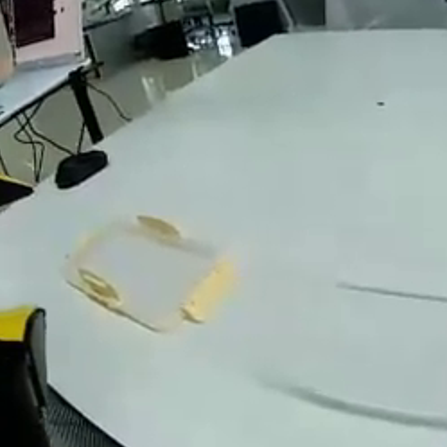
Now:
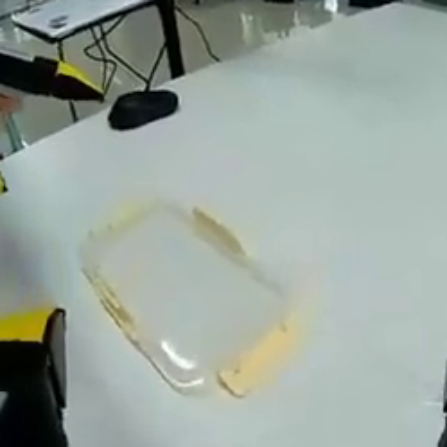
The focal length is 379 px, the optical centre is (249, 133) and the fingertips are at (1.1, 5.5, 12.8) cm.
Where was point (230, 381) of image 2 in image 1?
[192, 311]
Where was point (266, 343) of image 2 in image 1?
[208, 283]
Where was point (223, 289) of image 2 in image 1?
[172, 263]
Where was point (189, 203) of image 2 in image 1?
[134, 215]
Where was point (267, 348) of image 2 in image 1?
[210, 286]
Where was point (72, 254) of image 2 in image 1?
[57, 276]
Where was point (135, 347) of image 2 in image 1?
[120, 315]
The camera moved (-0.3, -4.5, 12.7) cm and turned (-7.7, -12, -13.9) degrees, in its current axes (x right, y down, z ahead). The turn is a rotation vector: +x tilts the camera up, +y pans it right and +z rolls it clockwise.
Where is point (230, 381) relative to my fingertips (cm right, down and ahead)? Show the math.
In image 1: (192, 311)
Lens distortion: too large to triangulate
Estimated depth ≈ 18.9 cm
Right of the camera ≈ -1.1 cm
Down from the camera ≈ 14.7 cm
From the fingertips = (right, down, depth) - fingertips = (-1.1, 14.7, 18.9) - (1.1, 5.5, 12.8) = (-2.2, 9.2, 6.1) cm
Between the fingers? no
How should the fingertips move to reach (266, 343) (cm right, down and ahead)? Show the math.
In image 1: (208, 283)
Lens distortion: too large to triangulate
Estimated depth ≈ 21.1 cm
Right of the camera ≈ 1.1 cm
Down from the camera ≈ 13.2 cm
From the fingertips = (right, down, depth) - fingertips = (1.1, 13.2, 21.1) - (1.1, 5.5, 12.8) = (0.0, 7.7, 8.3) cm
Between the fingers? no
